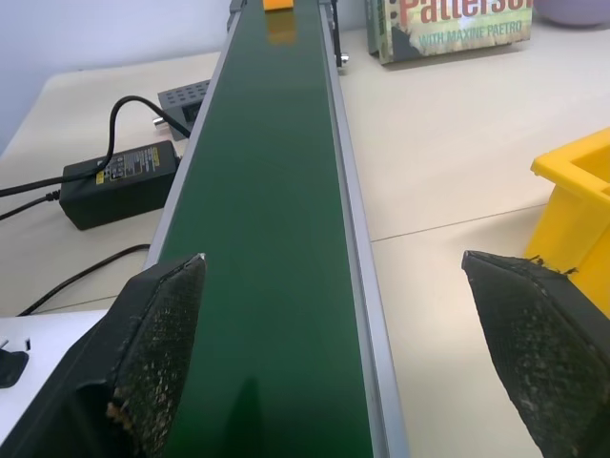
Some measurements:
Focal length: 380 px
Operator: Determine the additional camera distance of the spot at (16,241) over the conveyor at pixel (271,239). A rough figure will do.
Robot: Roughly 13 centimetres
Operator: The spot at (235,42) or the spot at (256,323): which one is nearer the camera?
Robot: The spot at (256,323)
